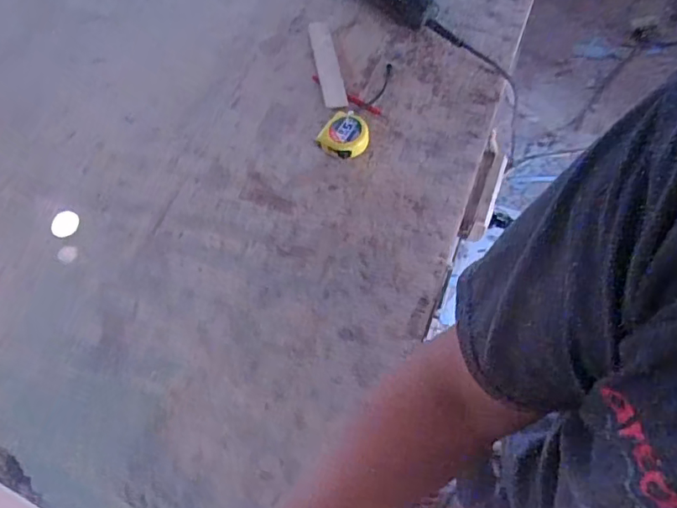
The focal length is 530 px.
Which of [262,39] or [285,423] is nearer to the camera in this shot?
[285,423]

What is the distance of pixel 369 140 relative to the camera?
0.772 meters

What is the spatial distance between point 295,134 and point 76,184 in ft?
1.126

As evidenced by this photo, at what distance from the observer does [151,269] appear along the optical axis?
0.719 metres

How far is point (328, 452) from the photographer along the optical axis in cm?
61.5

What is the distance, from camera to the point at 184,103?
2.764 feet

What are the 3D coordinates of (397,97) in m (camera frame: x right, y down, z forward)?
(0.093, -0.249, 0.837)

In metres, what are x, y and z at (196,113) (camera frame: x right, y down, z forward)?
(-0.235, -0.232, 0.844)

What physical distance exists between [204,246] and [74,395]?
0.814 ft

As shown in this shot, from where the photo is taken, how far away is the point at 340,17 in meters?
0.891

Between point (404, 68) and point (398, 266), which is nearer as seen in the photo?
point (398, 266)

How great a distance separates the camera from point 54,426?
0.628m

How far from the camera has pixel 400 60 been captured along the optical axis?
2.838 ft

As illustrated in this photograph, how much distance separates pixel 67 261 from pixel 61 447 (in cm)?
24.8

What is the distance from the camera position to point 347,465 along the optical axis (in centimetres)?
60.8

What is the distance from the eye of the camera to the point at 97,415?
0.634m

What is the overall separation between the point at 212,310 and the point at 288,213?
0.574 feet

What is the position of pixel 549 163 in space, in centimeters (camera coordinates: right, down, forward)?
(64.0, -27.9, 165.3)

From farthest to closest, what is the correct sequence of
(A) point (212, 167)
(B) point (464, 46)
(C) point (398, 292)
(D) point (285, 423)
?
(B) point (464, 46) > (A) point (212, 167) > (C) point (398, 292) > (D) point (285, 423)

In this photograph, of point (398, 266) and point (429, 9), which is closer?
point (398, 266)

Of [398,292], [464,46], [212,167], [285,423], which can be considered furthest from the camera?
[464,46]

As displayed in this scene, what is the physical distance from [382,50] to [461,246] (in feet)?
1.130

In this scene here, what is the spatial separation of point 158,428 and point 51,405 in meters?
0.142
